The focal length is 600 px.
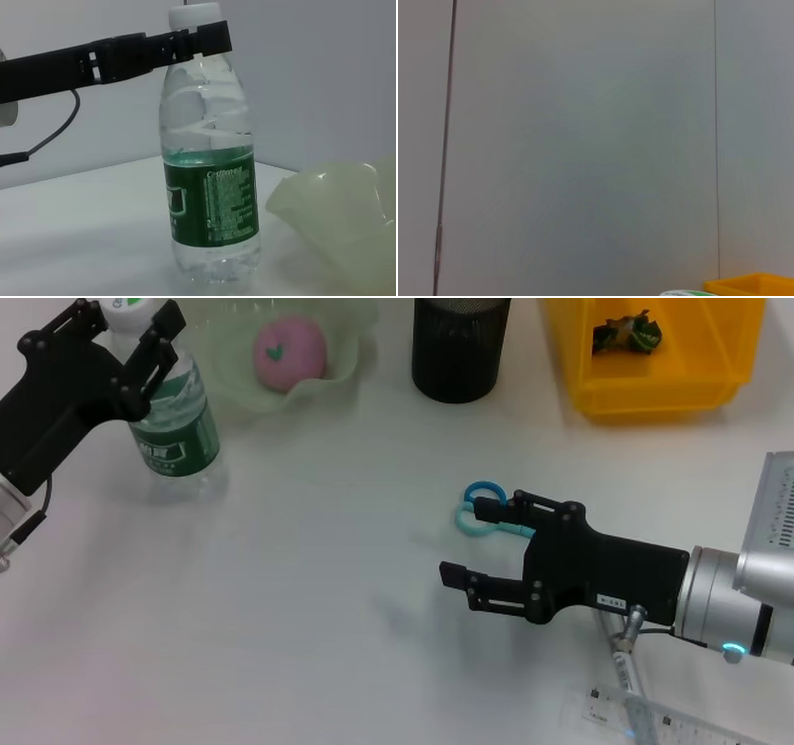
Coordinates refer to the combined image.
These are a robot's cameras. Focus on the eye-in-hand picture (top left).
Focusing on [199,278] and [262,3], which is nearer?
[199,278]

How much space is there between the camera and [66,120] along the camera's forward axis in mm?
832

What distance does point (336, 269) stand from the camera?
41.1cm

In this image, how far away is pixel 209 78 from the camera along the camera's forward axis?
0.388m

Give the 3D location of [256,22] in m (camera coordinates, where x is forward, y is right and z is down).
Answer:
(0.761, 0.073, -0.156)

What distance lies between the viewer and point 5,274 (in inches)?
19.64

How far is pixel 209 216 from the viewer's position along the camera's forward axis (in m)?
0.407

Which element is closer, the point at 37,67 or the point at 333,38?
the point at 37,67

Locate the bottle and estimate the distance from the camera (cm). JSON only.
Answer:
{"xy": [210, 168], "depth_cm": 39.6}

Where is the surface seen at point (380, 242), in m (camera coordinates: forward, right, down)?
(0.360, 0.107, 0.056)

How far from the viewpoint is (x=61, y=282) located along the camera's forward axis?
47.4 centimetres

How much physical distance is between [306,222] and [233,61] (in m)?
0.415

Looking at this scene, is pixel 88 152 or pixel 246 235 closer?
pixel 246 235

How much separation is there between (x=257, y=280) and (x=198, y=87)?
0.157 metres

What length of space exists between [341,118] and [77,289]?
0.344 meters

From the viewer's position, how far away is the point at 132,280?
0.465m

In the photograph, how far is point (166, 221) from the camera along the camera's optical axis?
0.601 meters

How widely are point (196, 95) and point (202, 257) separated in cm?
11.6
